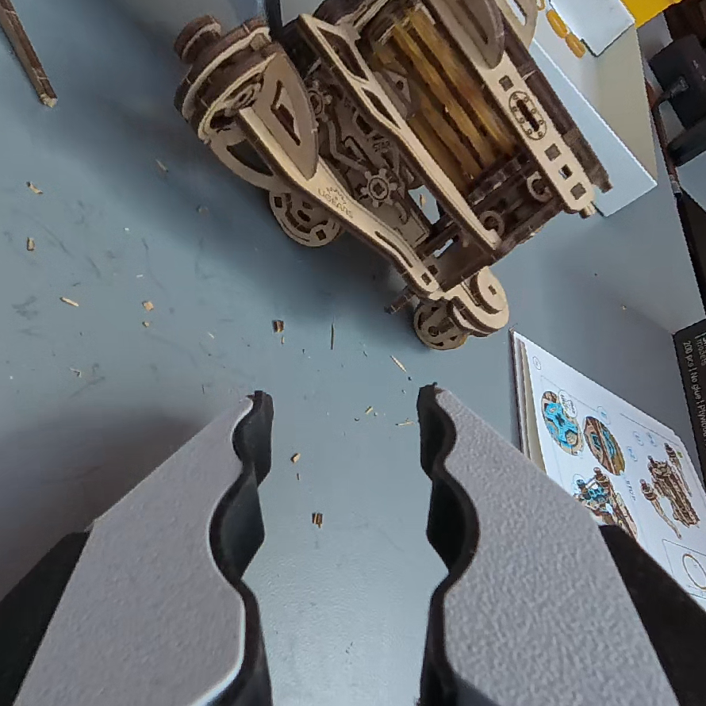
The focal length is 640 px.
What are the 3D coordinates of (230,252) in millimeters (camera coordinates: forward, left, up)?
(197, 36, 27)

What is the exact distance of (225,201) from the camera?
20.5 cm

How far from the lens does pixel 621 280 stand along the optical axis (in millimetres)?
392

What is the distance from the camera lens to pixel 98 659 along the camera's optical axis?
7.0 centimetres

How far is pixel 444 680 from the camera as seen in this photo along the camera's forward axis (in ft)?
0.220

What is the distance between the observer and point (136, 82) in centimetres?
20.2

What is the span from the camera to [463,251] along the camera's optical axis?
0.192 metres

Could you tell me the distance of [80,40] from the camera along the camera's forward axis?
196mm

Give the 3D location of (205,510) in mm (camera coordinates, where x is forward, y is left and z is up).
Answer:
(95, 22, -25)

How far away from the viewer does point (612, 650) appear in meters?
0.070

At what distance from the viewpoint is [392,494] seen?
19.6cm
